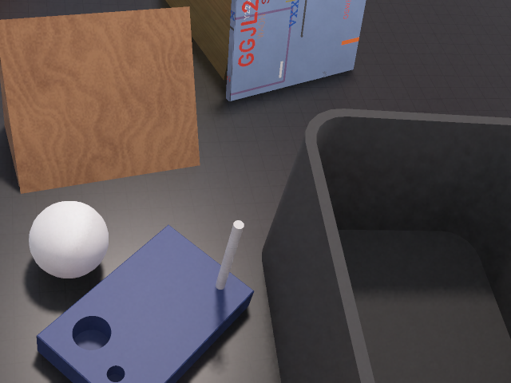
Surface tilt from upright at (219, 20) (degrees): 0
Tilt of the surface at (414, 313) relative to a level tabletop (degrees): 0
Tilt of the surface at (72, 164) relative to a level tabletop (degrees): 56
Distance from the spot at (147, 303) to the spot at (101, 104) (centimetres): 12
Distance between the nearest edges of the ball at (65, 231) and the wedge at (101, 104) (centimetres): 3
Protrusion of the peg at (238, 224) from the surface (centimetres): 5
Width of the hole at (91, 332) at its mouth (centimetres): 2
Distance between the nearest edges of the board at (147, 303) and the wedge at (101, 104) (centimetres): 5
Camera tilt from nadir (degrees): 41
